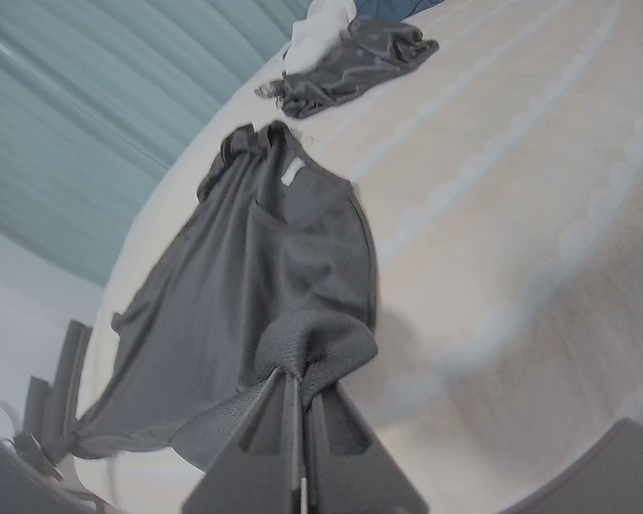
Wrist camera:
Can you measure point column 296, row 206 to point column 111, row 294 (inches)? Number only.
39.1
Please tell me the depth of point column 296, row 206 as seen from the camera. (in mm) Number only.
216
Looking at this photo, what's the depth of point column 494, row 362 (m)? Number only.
0.087
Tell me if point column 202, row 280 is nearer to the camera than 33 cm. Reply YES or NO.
YES
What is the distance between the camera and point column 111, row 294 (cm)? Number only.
72.0
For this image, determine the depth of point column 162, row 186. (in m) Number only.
0.989
